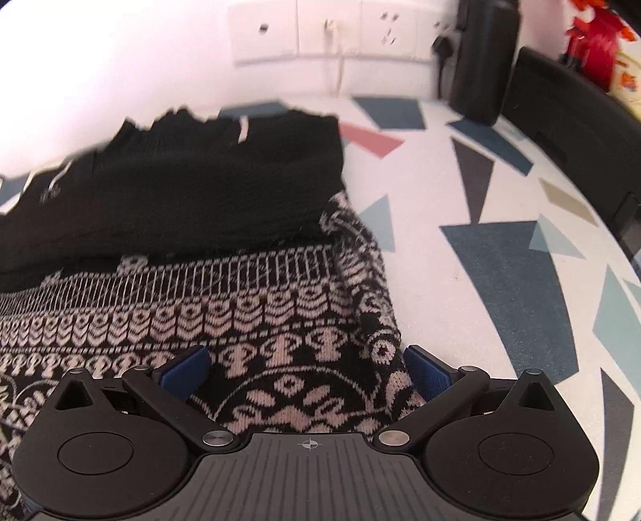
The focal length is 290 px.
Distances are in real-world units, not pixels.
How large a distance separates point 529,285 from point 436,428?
7.06 inches

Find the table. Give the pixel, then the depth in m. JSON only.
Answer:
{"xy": [501, 281], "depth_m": 0.180}

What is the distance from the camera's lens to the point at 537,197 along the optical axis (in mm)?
239

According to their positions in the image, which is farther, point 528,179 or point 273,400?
point 528,179

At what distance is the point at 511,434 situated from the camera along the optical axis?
49mm

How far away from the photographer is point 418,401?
4.24 inches

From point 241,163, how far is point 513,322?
218 millimetres

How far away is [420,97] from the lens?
376mm

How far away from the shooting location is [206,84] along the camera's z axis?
13.03 inches

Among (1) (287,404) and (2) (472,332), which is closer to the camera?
(1) (287,404)

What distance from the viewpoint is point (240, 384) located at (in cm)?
13.9

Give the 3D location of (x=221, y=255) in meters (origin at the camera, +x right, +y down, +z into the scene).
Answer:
(-0.055, -0.015, 0.189)

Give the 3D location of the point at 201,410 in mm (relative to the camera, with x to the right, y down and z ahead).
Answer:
(-51, 65, 131)

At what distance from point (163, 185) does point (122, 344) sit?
121 mm

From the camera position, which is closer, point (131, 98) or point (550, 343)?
point (550, 343)

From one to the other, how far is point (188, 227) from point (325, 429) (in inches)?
5.72

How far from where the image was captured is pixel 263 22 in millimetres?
274

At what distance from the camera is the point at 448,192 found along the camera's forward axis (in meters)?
0.235
